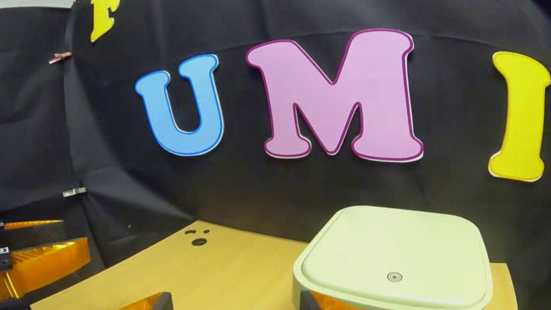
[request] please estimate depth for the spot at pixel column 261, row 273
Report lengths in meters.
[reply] I'd say 0.589 m.
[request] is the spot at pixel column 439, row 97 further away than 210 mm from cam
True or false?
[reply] True
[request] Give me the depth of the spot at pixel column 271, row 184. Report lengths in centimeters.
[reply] Roughly 66.2 cm.
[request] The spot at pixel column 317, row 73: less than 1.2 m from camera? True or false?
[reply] True
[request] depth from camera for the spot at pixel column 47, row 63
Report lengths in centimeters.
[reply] I'd estimate 66.7 cm.
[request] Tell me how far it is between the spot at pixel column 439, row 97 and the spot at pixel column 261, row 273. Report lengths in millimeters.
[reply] It's about 613 mm.
